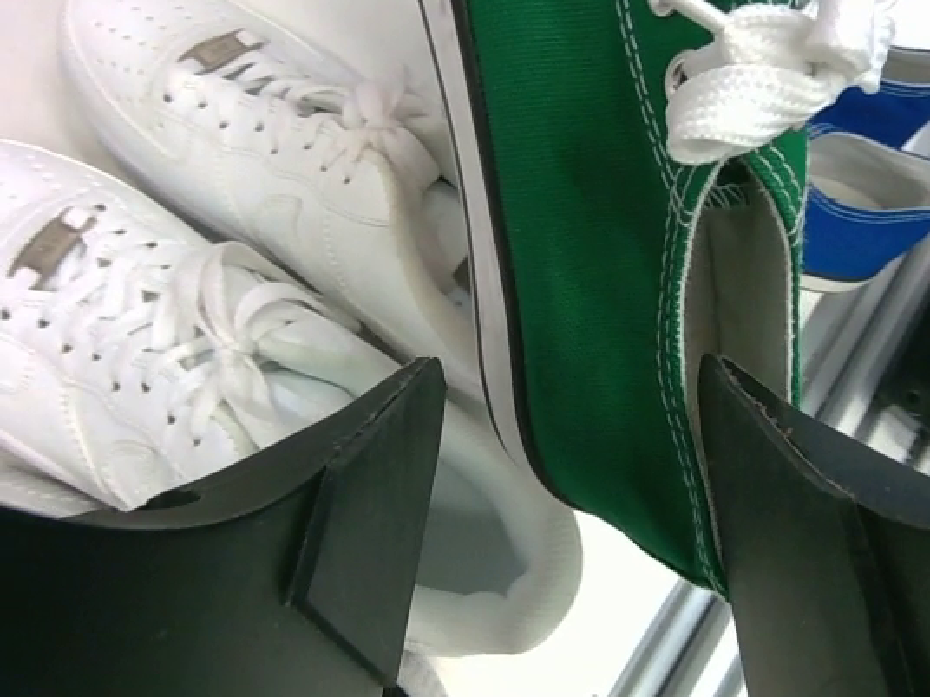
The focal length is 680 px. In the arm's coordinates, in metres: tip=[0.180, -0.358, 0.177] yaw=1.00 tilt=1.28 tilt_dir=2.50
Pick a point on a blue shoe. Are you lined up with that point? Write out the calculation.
Blue shoe: at (877, 198)
Spot straight below the gripper: (568, 374)
Gap right in the image ≈ 0.184 m
Gap up in the image ≈ 0.134 m
Image right, in the arm's axes = (cos(yaw), sin(yaw)) = (cos(1.00), sin(1.00)) = (0.540, 0.841)
Image up, in the arm's axes = (-sin(yaw), cos(yaw)) = (-0.841, 0.540)
Move = gap right × image right + gap up × image up = 0.184 × (0.540, 0.841) + 0.134 × (-0.841, 0.540) = (-0.013, 0.227) m
Goal = tip + move = (0.180, -0.358) + (-0.013, 0.227) = (0.167, -0.131) m
Distance to move = √((-0.013)² + 0.227²) = 0.227 m
Lined up (within 0.02 m)? 0.227 ≥ 0.02, so no
